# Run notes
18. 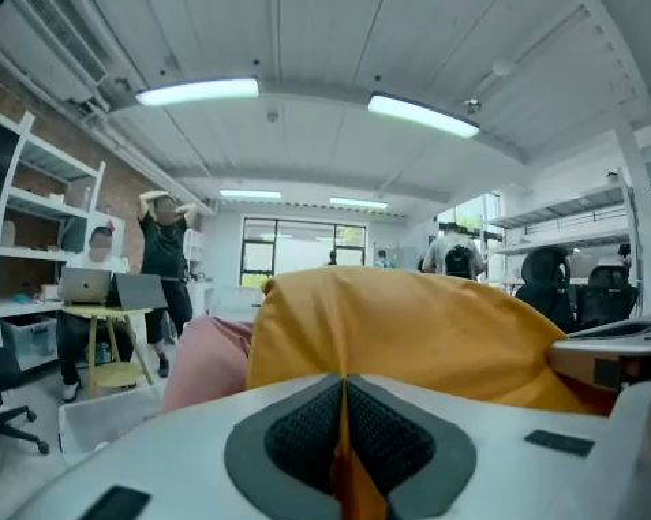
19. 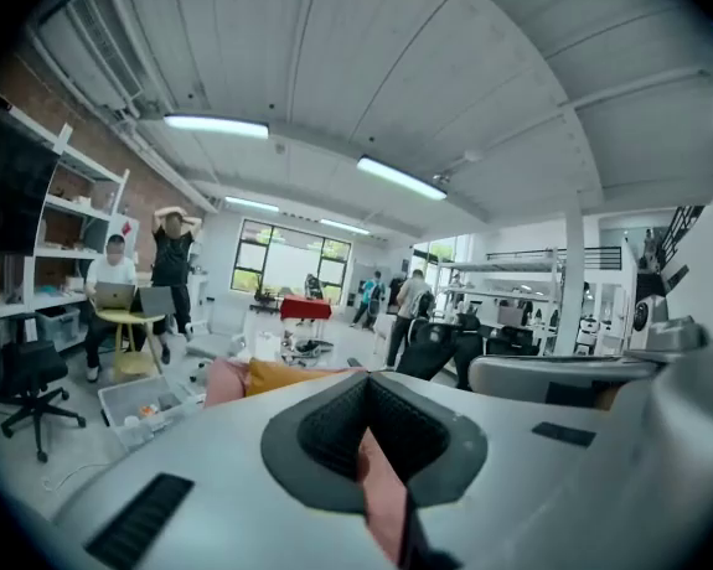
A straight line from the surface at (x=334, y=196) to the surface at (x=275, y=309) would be 3.41 m long.
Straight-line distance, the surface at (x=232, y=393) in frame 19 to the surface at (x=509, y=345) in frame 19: 1.98 m.
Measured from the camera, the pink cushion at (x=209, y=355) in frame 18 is 0.26 m away.
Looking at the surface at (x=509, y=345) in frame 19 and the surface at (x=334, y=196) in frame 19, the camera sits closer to the surface at (x=509, y=345) in frame 19.
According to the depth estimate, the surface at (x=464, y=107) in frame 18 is 1.71 m from the camera.
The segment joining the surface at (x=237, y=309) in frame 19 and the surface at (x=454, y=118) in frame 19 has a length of 2.91 m.
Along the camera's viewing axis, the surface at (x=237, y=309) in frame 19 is 1.86 m out.
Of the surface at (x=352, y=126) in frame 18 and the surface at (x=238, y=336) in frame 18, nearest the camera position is the surface at (x=238, y=336) in frame 18.
